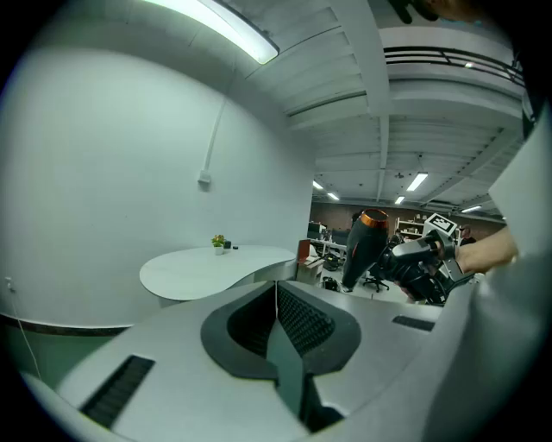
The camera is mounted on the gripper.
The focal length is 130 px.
**whats closer to the camera pixel <182, 121> or pixel <233, 206>**
Out of pixel <182, 121> and pixel <233, 206>, closest to the camera is pixel <182, 121>.

**So how far away from us is pixel <226, 213> in this picture? Use centimeters.**
The camera is separated from pixel <226, 213> by 109.1 centimeters.

**How far away from the viewer does pixel <286, 252> sit? Use centimeters.**
The z-distance from the camera to pixel <286, 252> is 123.0 centimeters.

**Camera distance of pixel <216, 117>? Use centimeters.**
The camera is separated from pixel <216, 117> by 85.2 centimeters.

**Would you say pixel <387, 206> or pixel <233, 255> is farther from the camera?**
Comparing pixel <233, 255> and pixel <387, 206>, the more distant object is pixel <387, 206>.

**Give the 3D distance separating pixel <182, 121> and pixel <233, 206>. Use centimeters.**
Taking depth into account, pixel <182, 121> and pixel <233, 206> are 79.2 centimeters apart.

**How far is pixel <286, 252> to pixel <233, 255>? Use centimeters.**
The estimated distance from pixel <233, 255> to pixel <286, 252> is 51.9 centimeters.

**What is the Euclidean distance between pixel <226, 213> and pixel <387, 206>? Use centimeters.**
The distance separating pixel <226, 213> and pixel <387, 206> is roughly 609.0 centimeters.

